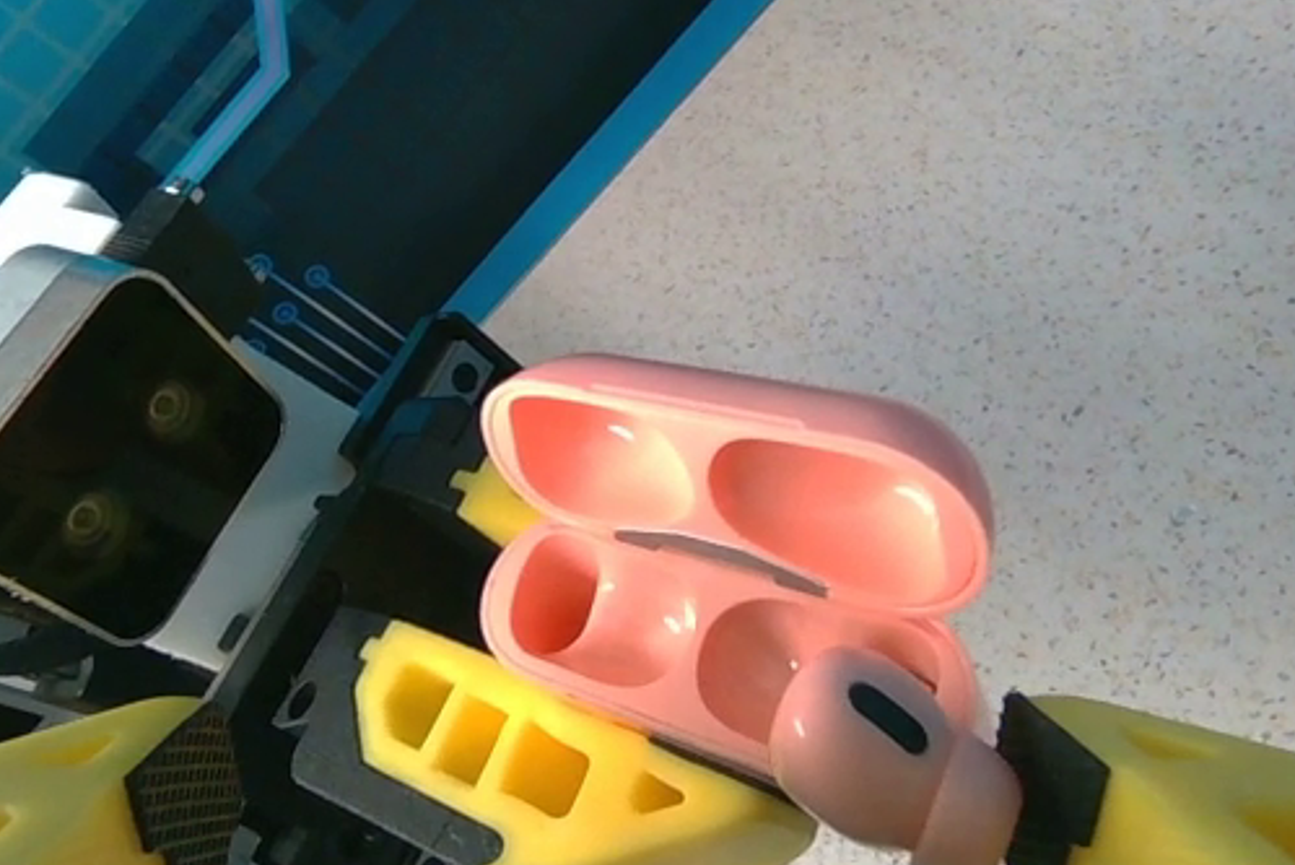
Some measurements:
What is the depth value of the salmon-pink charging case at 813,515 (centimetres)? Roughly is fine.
10

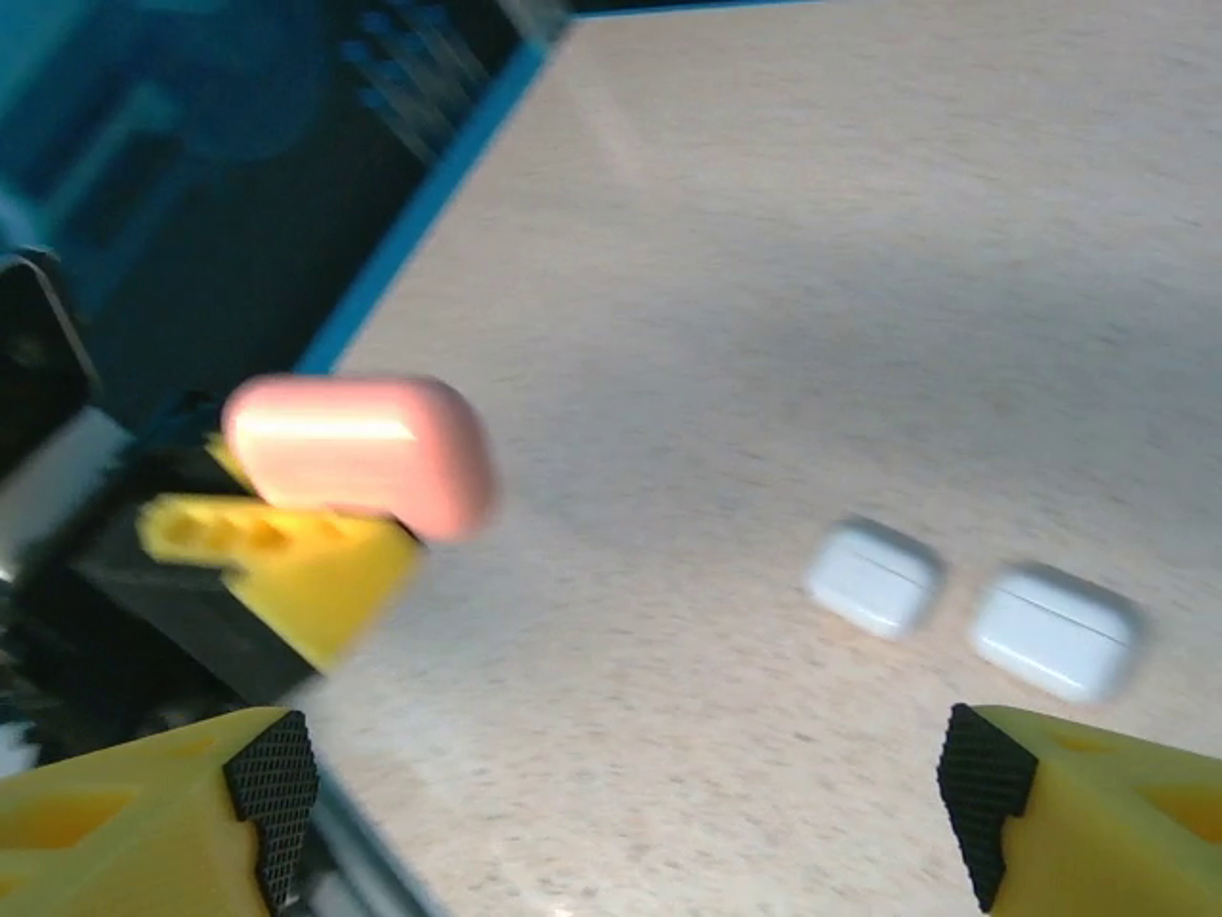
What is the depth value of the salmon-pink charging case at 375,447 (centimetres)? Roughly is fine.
16

